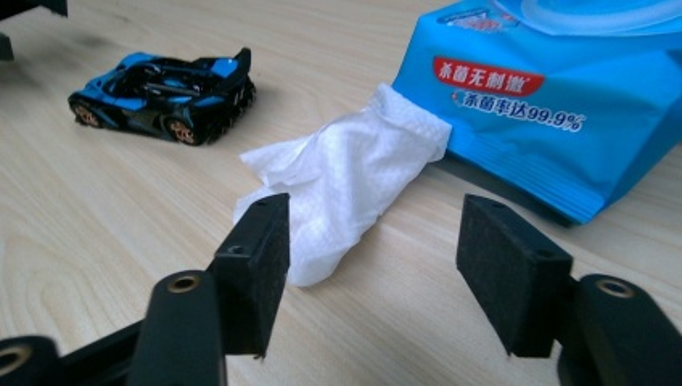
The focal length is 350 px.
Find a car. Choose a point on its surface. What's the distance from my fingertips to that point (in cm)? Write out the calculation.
Where the fingertips would meet: at (368, 213), depth ≈ 11.2 cm
Car: at (166, 84), depth ≈ 23.1 cm
Ahead = object depth − fingertip depth = 23.1 − 11.2 = 11.9 cm
Right of the fingertips ≈ -12.5 cm
Down from the fingertips ≈ -7.9 cm
Distance = √(ahead² + right² + down²) = √(11.9² + (-12.5)² + (-7.9)²) = 19.0 cm
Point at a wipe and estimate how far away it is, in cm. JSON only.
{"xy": [346, 180], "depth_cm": 14.3}
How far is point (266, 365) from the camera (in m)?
0.129
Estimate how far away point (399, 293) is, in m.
0.141
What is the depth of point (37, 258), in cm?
18.0
